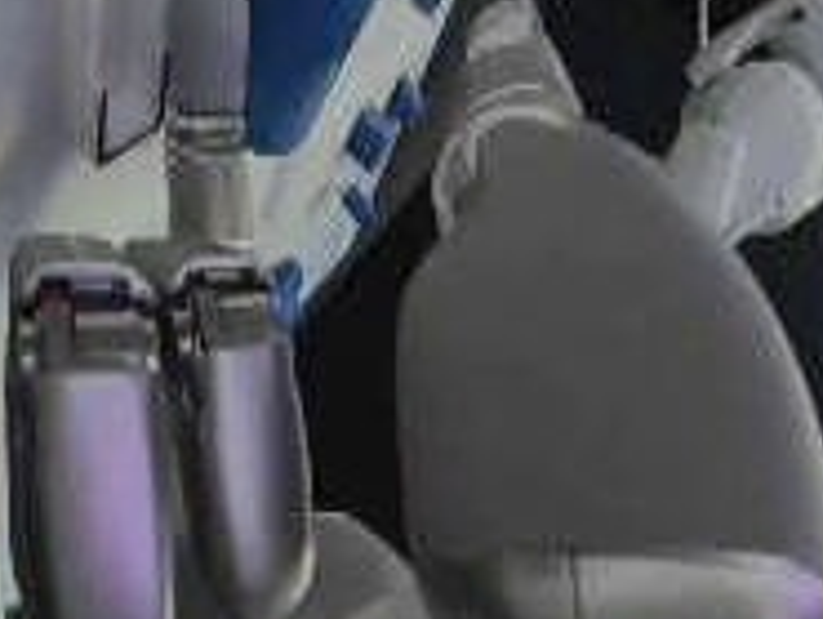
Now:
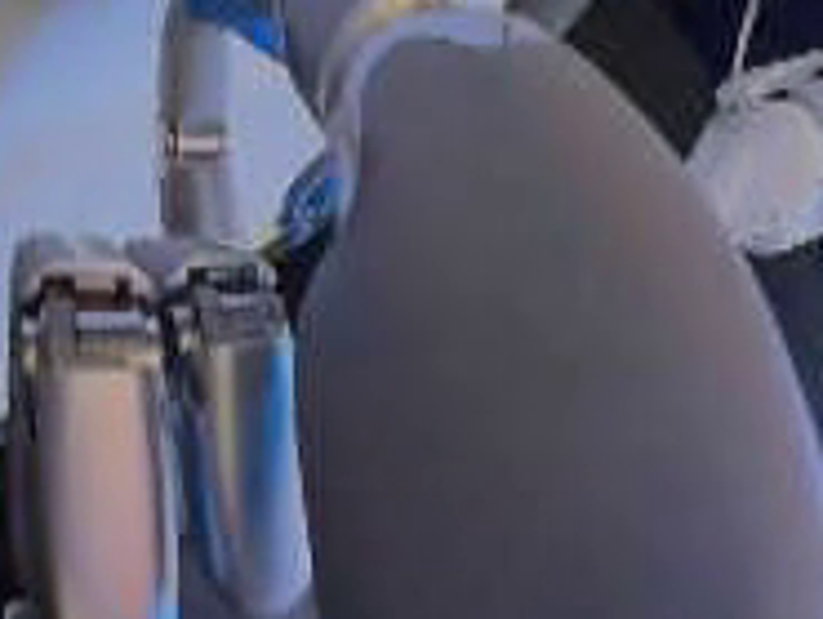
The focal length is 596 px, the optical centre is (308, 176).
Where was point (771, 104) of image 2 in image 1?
[752, 68]
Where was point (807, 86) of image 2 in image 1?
[787, 33]
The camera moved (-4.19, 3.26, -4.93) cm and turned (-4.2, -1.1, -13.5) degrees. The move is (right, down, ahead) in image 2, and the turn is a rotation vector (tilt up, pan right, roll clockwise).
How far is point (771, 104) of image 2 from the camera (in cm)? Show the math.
Match in image 1: (752, 68)
Lens distortion: too large to triangulate
Estimated depth ≈ 34.8 cm
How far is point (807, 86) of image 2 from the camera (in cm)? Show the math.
Match in image 1: (787, 33)
Lens distortion: too large to triangulate
Estimated depth ≈ 34.9 cm
